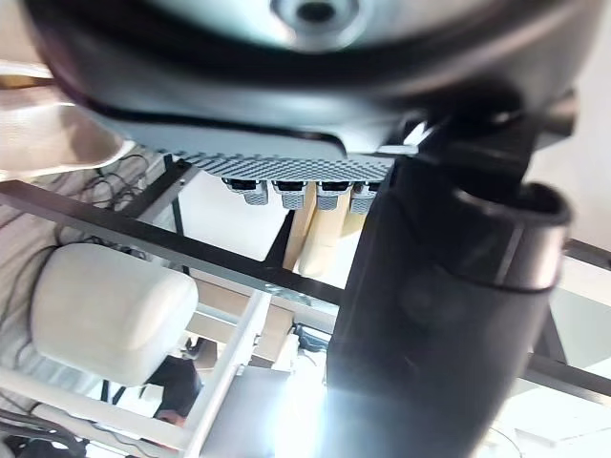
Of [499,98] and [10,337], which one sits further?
[10,337]

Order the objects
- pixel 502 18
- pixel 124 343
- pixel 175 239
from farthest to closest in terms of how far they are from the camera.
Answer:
pixel 124 343, pixel 175 239, pixel 502 18

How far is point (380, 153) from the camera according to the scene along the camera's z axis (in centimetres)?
5.2

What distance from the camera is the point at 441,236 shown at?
47 millimetres

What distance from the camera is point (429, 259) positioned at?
1.89 inches

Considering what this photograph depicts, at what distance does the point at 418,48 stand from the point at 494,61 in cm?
1.0

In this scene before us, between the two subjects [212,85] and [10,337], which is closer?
[212,85]

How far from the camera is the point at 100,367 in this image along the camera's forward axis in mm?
884

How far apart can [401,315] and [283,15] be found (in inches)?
1.89

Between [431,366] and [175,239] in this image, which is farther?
[175,239]

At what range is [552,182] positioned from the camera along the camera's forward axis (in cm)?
41.1

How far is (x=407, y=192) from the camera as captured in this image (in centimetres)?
5.0

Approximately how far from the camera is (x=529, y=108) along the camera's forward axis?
0.042 meters

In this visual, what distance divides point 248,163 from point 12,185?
0.380 meters

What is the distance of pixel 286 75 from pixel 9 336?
49.72 inches

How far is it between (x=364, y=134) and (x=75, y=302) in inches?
42.51

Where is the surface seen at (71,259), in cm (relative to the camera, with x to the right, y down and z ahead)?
(-74.7, 4.9, 85.4)

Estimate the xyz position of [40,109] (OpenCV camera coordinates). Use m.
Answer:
(-0.302, -0.146, 0.302)

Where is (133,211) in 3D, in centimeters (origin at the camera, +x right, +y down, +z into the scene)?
(-20.8, -3.6, 32.0)

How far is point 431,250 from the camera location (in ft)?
0.157

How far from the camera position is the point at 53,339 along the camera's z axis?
34.37 inches

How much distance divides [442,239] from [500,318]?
16 mm

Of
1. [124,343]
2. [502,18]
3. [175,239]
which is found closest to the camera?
[502,18]
